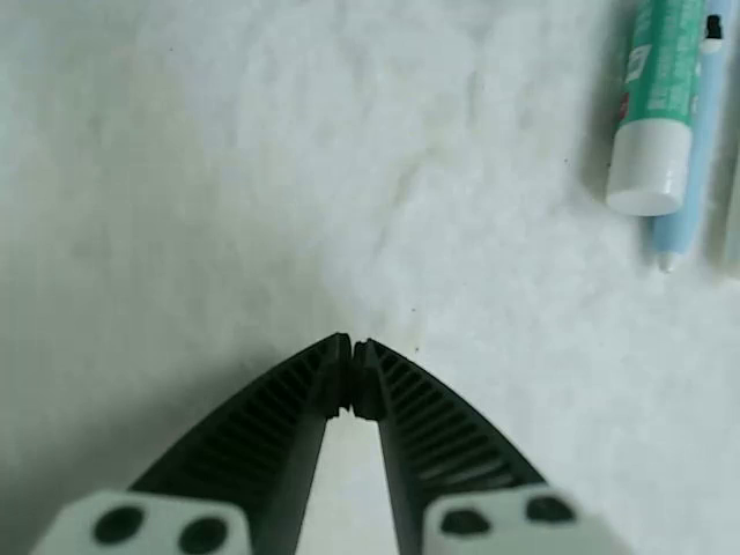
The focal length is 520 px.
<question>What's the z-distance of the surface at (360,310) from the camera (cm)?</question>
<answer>15.2</answer>
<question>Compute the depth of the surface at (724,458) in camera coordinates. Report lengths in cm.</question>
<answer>16.4</answer>
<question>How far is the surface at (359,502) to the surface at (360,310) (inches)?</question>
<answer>2.1</answer>
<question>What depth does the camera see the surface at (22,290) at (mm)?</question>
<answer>137</answer>
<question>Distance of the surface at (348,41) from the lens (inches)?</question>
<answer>6.5</answer>
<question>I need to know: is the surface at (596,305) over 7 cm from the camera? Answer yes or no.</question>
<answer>Yes.</answer>
